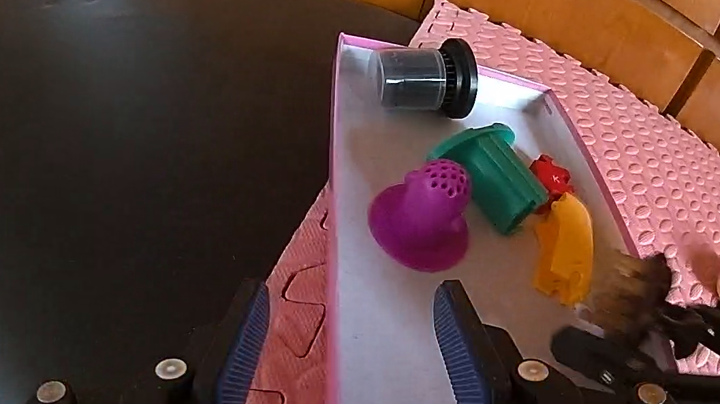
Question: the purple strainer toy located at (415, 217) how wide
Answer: About 4.9 centimetres

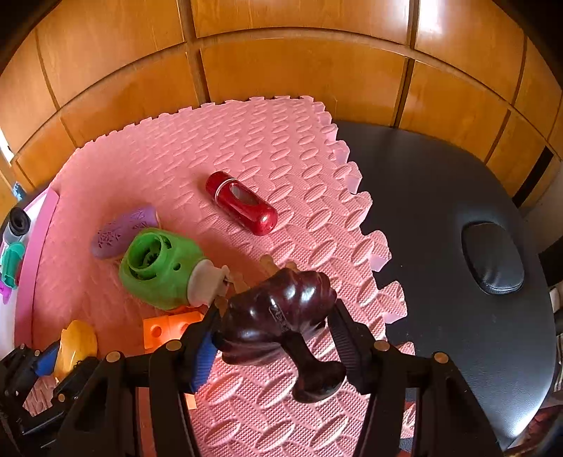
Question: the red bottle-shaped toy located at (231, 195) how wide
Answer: About 2.4 centimetres

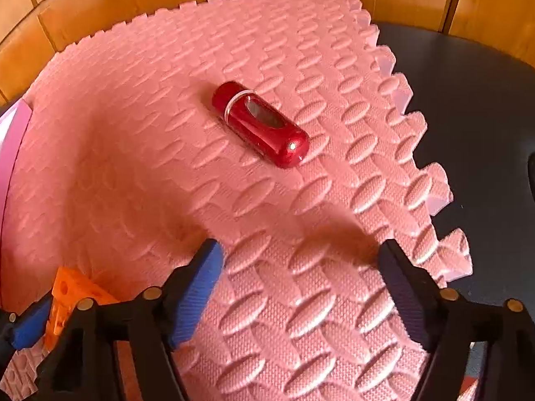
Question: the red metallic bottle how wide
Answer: About 2.4 centimetres

